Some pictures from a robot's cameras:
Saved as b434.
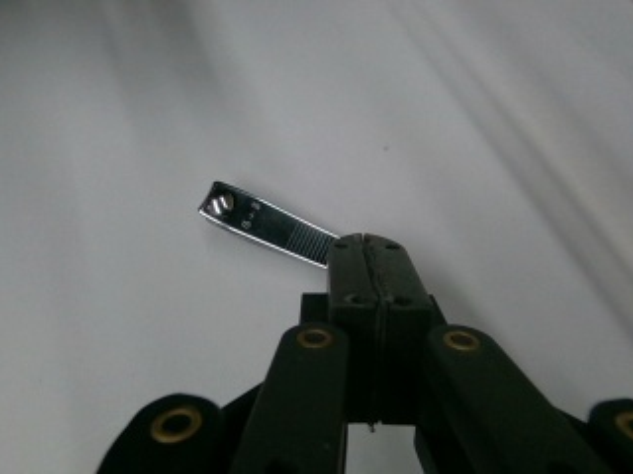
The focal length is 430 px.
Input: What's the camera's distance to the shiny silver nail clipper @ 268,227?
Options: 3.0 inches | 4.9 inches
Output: 4.9 inches
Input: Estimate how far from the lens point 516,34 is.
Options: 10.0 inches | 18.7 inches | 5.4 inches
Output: 5.4 inches
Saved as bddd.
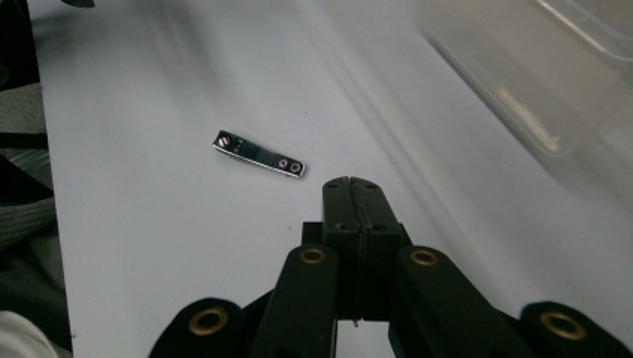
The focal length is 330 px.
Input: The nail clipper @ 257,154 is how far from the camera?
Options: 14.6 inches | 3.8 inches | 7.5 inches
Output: 7.5 inches
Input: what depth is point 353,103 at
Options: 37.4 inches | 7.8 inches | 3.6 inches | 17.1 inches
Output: 7.8 inches
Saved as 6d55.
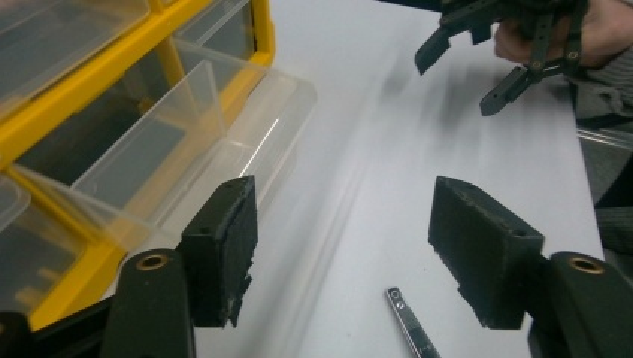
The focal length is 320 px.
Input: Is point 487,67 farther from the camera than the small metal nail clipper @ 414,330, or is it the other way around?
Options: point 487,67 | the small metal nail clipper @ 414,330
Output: point 487,67
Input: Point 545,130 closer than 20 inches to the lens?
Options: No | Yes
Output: Yes
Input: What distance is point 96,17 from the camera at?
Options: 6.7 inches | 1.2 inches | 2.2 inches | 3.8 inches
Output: 6.7 inches
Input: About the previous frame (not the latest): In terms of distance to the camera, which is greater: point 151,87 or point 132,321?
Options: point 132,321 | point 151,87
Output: point 151,87
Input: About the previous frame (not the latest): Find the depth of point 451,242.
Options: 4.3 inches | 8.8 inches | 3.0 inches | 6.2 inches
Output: 6.2 inches
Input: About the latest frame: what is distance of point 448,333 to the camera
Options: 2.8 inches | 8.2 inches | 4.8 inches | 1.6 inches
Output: 8.2 inches
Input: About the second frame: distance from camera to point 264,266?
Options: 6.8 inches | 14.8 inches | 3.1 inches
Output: 6.8 inches
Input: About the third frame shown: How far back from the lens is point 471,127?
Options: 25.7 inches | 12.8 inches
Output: 12.8 inches
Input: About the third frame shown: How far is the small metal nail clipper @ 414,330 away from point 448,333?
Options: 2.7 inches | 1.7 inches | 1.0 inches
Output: 1.0 inches
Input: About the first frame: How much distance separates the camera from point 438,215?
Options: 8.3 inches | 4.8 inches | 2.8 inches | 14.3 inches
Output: 4.8 inches
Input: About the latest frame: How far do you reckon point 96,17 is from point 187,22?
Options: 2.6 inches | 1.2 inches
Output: 2.6 inches
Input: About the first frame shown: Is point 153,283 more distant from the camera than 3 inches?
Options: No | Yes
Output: Yes
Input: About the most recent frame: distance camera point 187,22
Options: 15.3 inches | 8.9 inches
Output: 8.9 inches
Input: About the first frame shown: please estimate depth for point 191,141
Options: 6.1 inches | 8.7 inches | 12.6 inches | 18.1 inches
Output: 6.1 inches
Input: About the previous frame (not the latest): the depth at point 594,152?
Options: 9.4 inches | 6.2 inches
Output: 6.2 inches
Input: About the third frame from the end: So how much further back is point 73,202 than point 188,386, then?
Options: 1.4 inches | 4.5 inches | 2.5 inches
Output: 1.4 inches
